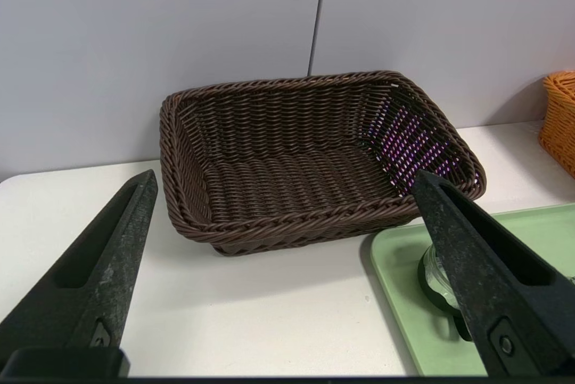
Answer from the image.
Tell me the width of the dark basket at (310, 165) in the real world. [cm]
That'd be about 19.0 cm.
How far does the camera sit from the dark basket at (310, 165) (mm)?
446 mm.
